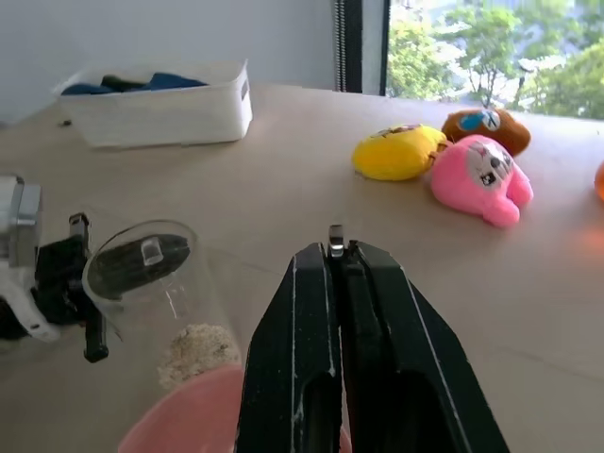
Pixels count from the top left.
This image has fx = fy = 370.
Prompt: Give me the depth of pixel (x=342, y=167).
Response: I'd say 47.7 centimetres.

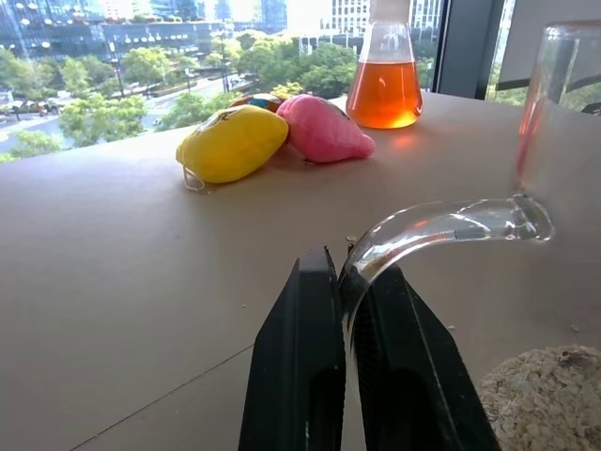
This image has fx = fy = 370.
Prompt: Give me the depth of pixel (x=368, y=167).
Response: I'd say 36.1 centimetres.

